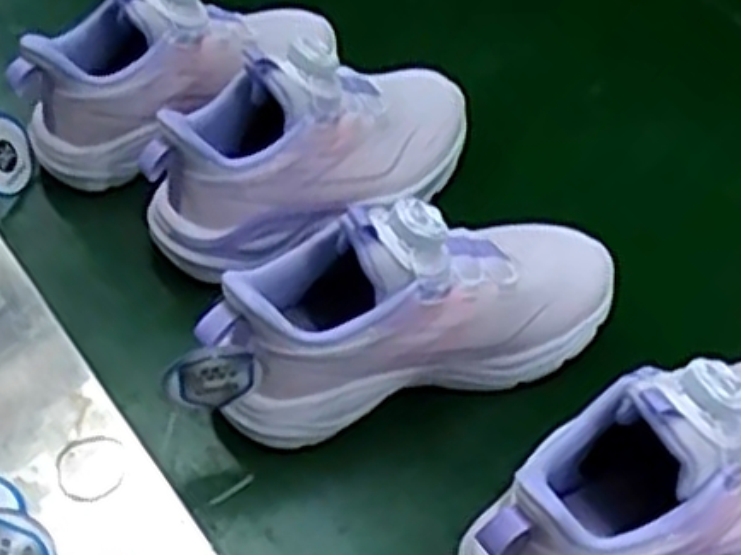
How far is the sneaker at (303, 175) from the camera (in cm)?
62.2
